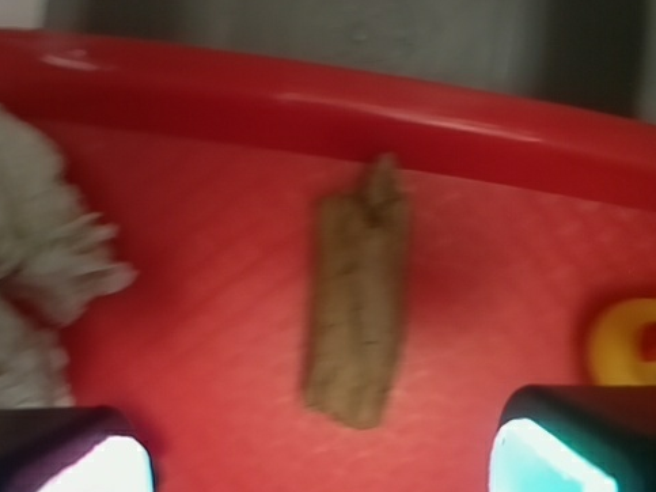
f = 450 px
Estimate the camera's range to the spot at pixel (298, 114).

4.8 inches

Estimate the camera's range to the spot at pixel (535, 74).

5.4 inches

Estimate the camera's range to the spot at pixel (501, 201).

5.3 inches

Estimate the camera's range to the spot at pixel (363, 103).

4.8 inches

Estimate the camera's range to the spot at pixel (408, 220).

5.0 inches

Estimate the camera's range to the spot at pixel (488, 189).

5.2 inches

